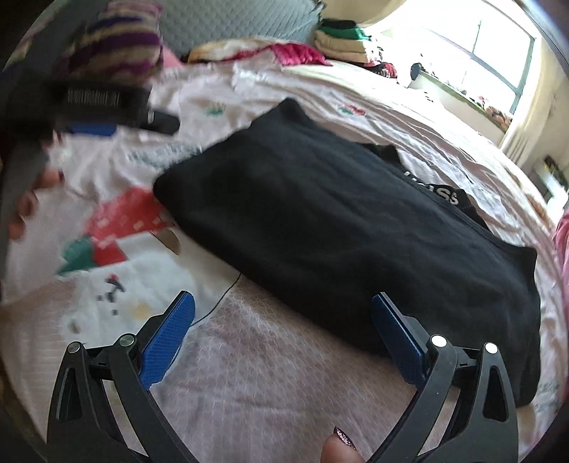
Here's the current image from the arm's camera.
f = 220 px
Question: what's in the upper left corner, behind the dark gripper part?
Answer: a striped pillow or cushion

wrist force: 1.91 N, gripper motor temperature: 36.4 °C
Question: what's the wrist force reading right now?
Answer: the wrist force is reading 1.91 N.

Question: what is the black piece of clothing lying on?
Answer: a bed with a patterned cover

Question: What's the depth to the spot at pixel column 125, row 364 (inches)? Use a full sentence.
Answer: The distance from the camera to the spot at pixel column 125, row 364 comes out to 1.9 in.

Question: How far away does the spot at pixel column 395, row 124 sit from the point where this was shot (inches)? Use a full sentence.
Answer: The distance between the lens and the spot at pixel column 395, row 124 is 15.4 in.

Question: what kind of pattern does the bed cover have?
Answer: it's a pale cover with a colorful floral-looking print.

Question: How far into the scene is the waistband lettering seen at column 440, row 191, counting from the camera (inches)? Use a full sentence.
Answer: From the viewpoint of this photo, the waistband lettering seen at column 440, row 191 is 9.0 in away.

